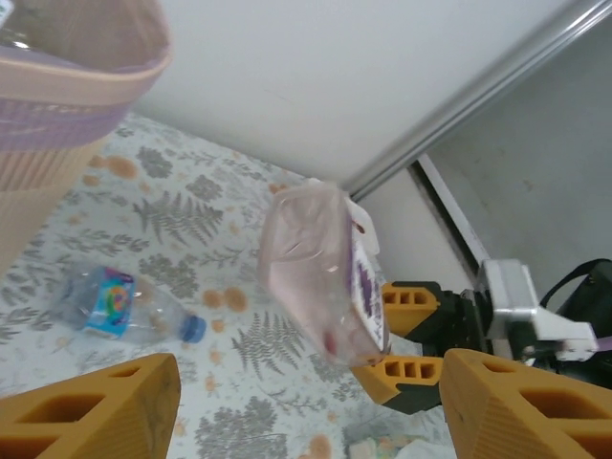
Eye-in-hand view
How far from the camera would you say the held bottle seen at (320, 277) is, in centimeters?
18.4 cm
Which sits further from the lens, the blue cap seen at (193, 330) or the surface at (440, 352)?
the blue cap seen at (193, 330)
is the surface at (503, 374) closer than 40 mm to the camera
no
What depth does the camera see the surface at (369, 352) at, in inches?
9.5 in
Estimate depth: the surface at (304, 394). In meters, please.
0.548 m
